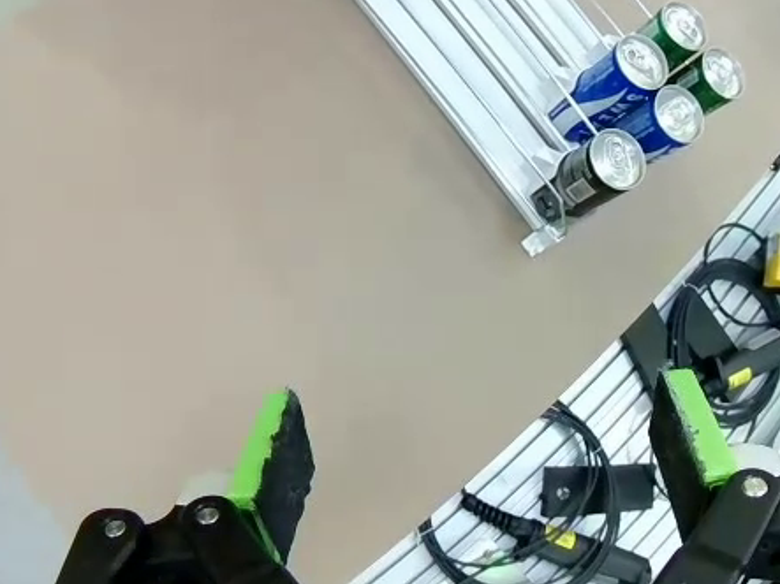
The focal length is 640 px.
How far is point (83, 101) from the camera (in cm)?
50.4
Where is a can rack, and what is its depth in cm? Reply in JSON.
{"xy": [476, 16], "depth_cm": 62.6}
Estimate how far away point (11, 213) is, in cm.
46.5
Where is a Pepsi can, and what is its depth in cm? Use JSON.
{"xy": [668, 122], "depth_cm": 49.4}
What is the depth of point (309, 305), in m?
0.520
